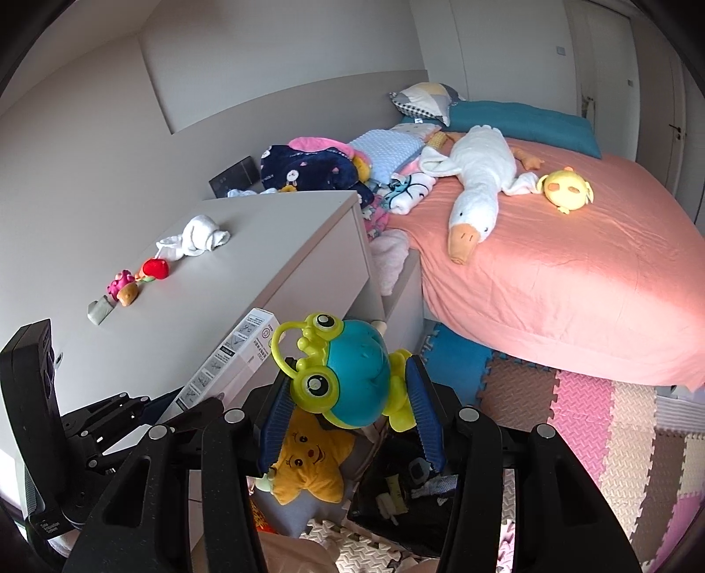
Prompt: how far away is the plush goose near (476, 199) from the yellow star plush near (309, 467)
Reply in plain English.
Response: The distance of the yellow star plush near (309, 467) from the plush goose near (476, 199) is about 928 millimetres.

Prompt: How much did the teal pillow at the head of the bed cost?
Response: The photo doesn't show what the pillow cost, so I can't tell.

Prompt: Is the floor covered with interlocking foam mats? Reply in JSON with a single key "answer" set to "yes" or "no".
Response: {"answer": "yes"}

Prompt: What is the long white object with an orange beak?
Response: A plush goose

